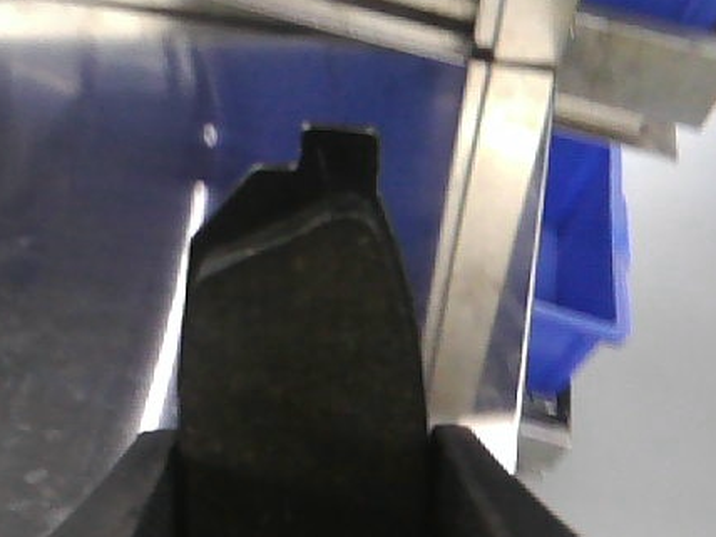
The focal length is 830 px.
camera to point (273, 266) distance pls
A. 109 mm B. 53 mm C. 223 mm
A
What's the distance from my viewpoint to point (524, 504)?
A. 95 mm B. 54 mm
A
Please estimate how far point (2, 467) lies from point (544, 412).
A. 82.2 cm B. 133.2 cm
A
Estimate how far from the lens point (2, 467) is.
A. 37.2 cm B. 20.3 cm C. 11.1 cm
A
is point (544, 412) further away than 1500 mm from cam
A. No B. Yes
A
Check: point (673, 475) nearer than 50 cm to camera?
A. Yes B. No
B
